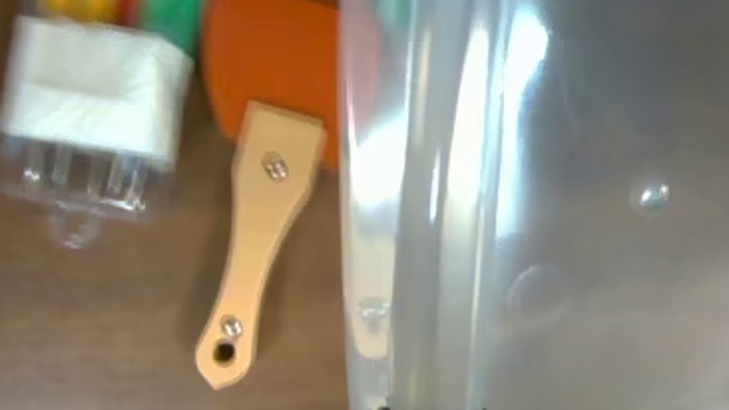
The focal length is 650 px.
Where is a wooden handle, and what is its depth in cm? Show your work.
Location: (283, 136)
Endpoints: (225, 387), (288, 112)
Size in the image = sqrt((288 - 225)**2 + (387 - 112)**2) = 282 px
Physical size ~ 12.8 cm
Distance = focal length * physical size / size in the image = 650 * 12.8 / 282 = 29.5 cm
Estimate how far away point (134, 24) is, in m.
0.282
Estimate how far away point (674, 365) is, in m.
0.323
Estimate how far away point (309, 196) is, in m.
0.306
